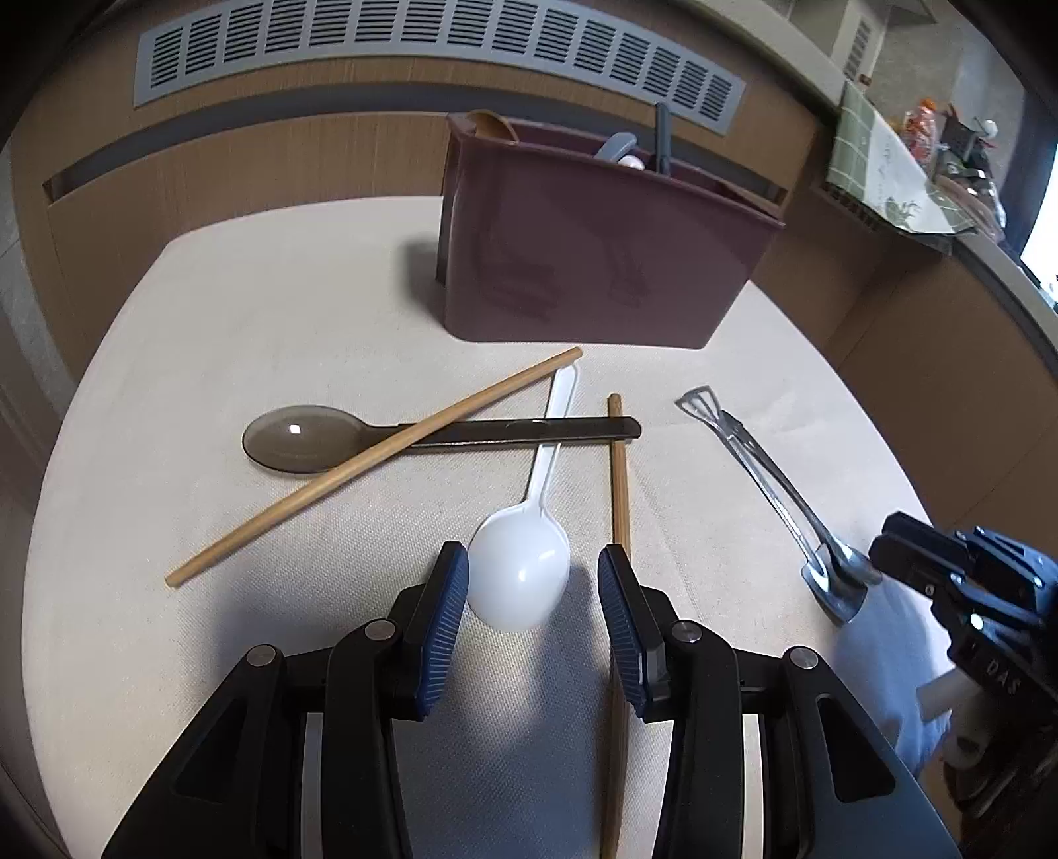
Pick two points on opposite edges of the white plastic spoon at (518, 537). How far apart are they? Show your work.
Actual span ≈ 3.2 cm
Edges: (473, 537), (567, 538)
Apparent span = √((567 − 473)² + (538 − 537)²) = 94 px
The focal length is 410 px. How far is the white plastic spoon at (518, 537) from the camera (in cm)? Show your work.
Depth = focal length × actual span ÷ apparent span = 410 × 3.2 ÷ 94 = 14.0 cm
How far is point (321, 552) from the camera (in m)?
0.122
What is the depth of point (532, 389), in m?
0.191
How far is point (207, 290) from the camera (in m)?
0.188
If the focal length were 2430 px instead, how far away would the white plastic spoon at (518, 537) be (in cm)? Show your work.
Depth = focal length × actual span ÷ apparent span = 2430 × 3.2 ÷ 94 = 82.7 cm
